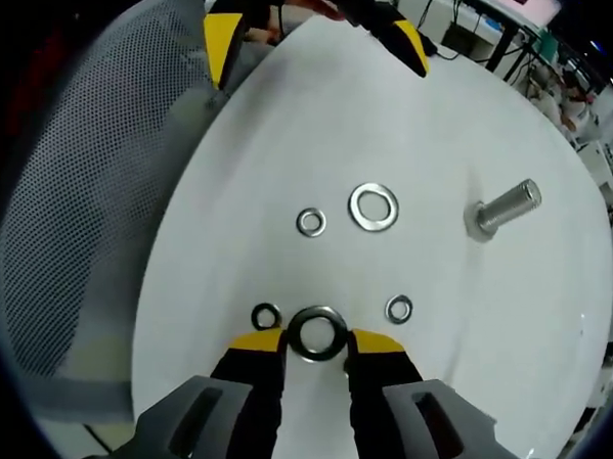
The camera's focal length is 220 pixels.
Input: What's the distance from my viewpoint to the spot at (x=171, y=112)?
(A) 32.9 cm
(B) 7.3 cm
(C) 3.4 cm
(D) 15.5 cm
Output: (D) 15.5 cm
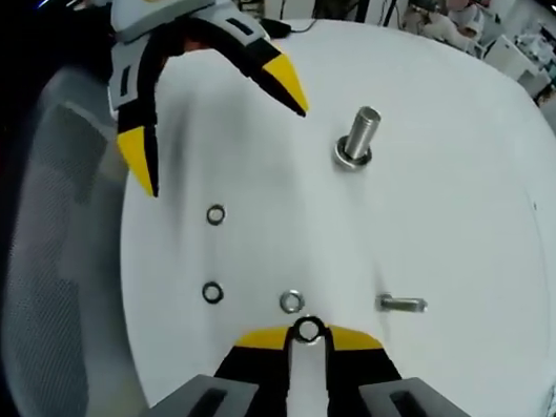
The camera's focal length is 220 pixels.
Input: What's the distance from my viewpoint to the spot at (x=168, y=173)?
(A) 39.2 cm
(B) 11.4 cm
(C) 21.2 cm
Output: (C) 21.2 cm
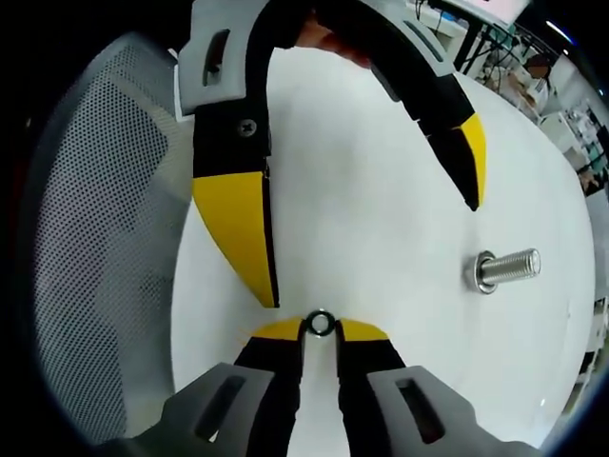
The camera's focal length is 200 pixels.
Input: What's the distance from my viewpoint to the spot at (x=479, y=217)?
(A) 13.9 cm
(B) 50.5 cm
(C) 7.3 cm
(D) 26.5 cm
Output: (A) 13.9 cm
